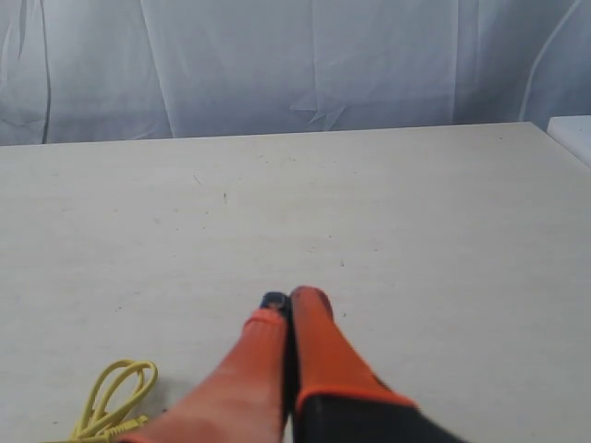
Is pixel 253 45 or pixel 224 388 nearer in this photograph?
pixel 224 388

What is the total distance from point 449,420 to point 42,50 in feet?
2.423

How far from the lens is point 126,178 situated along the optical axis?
23.07 inches

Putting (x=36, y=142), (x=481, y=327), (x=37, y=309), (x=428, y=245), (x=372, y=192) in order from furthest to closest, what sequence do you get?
(x=36, y=142) → (x=372, y=192) → (x=428, y=245) → (x=37, y=309) → (x=481, y=327)

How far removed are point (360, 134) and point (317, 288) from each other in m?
0.344

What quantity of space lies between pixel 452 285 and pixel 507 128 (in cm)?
37.6

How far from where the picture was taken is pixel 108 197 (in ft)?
1.799

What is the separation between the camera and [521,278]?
39.6 cm

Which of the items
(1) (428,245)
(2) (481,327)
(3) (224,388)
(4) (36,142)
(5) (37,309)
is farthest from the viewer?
(4) (36,142)

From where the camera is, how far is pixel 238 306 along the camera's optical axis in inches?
14.95

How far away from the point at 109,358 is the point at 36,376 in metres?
0.050

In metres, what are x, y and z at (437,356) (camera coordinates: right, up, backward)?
(0.103, -0.111, -0.329)

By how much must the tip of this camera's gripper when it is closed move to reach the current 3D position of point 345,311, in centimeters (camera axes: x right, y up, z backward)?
(4.3, -5.7, -25.0)

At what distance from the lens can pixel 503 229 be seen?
1.500 ft

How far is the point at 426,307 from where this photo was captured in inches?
14.55

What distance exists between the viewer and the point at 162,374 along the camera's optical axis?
326mm

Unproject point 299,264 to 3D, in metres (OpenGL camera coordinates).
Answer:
(0.005, -0.058, -0.423)

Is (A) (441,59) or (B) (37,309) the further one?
(A) (441,59)

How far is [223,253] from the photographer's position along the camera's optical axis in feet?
1.454

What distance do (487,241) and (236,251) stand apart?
24.3cm

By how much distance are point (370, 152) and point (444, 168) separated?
0.100 meters

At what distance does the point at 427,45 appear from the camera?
2.269 feet

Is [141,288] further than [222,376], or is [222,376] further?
[141,288]

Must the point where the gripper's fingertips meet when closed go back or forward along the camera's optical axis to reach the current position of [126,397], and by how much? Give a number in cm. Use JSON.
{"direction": "forward", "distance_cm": 19.2}

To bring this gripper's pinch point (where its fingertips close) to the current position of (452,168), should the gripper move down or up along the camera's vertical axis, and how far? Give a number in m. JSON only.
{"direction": "up", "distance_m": 0.075}

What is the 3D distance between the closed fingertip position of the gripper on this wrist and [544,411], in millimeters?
253

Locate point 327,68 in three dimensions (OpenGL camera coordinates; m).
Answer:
(0.052, 0.210, -0.714)
